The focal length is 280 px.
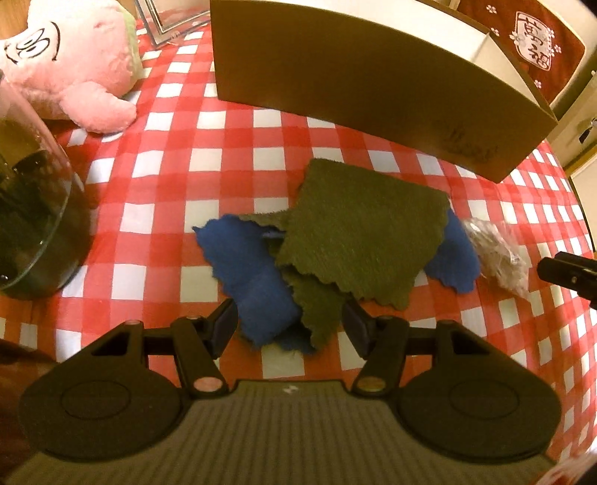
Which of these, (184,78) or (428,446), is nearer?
(428,446)

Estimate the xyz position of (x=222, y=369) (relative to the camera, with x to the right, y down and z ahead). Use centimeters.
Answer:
(-4.6, 8.9, 16.8)

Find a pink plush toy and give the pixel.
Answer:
(63, 63)

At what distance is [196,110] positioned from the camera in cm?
25.9

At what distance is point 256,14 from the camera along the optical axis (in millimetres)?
171

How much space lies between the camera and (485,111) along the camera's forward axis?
7.54 inches

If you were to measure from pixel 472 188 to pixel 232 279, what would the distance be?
265mm

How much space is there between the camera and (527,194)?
270 millimetres

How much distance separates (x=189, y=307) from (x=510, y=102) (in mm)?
320

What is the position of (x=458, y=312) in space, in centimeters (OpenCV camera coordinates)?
(14.3, 6.4, 19.9)

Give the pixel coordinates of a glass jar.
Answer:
[30, 216]

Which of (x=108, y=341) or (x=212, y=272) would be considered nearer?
(x=108, y=341)

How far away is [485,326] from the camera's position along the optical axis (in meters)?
0.20

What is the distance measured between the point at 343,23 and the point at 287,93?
0.10 m

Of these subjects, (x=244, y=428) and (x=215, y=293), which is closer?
(x=244, y=428)

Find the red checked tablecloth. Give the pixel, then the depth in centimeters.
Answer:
[179, 160], 23.1 centimeters

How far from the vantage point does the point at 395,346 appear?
7.8 cm

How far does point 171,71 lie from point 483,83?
34.8 centimetres

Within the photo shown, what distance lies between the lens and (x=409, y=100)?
215 mm

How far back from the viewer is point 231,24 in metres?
0.18
